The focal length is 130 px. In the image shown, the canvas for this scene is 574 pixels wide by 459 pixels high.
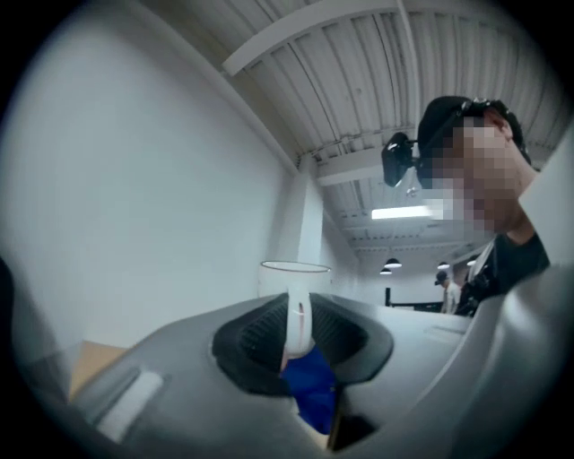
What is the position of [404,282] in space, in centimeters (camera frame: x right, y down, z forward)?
(372.6, 178.5, 346.6)

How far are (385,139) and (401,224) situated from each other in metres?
2.285

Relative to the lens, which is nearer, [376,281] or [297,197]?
[297,197]

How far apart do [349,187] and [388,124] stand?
115.0 cm

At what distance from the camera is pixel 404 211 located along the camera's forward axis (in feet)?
4.826

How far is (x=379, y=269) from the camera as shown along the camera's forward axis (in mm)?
4088

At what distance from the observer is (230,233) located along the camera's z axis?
0.874 metres

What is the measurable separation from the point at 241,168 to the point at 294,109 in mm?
878

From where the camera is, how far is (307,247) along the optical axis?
1301 millimetres

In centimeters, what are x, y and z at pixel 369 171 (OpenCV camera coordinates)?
(91.8, -66.0, 137.3)

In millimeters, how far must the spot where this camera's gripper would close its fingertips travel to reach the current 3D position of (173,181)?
856

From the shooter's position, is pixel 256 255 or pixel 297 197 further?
pixel 297 197

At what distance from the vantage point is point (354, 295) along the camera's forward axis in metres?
4.172

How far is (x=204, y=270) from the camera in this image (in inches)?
27.62

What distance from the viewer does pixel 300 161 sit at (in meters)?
1.623

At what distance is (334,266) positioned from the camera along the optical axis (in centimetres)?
270.7

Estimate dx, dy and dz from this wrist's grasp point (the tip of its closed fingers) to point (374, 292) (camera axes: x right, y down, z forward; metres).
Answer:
(2.827, 2.136, 3.801)

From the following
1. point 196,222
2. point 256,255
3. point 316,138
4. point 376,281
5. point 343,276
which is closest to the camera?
point 196,222

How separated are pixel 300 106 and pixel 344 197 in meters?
1.691

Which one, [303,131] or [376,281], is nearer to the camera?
[303,131]

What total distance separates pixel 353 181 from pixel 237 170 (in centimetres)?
174.7

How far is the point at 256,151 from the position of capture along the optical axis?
3.657 ft

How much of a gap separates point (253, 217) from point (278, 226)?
0.310 m

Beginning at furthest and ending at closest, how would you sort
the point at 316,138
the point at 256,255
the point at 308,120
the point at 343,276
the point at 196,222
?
1. the point at 343,276
2. the point at 316,138
3. the point at 308,120
4. the point at 256,255
5. the point at 196,222

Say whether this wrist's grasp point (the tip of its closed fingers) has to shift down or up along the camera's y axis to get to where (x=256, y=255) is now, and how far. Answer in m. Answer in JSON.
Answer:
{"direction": "down", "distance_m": 0.161}

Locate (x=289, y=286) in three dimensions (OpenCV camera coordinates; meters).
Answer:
(-0.001, 0.047, 0.104)

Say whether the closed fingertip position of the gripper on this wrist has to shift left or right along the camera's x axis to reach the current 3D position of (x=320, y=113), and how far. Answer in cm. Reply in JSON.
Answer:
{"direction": "right", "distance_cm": 30.0}
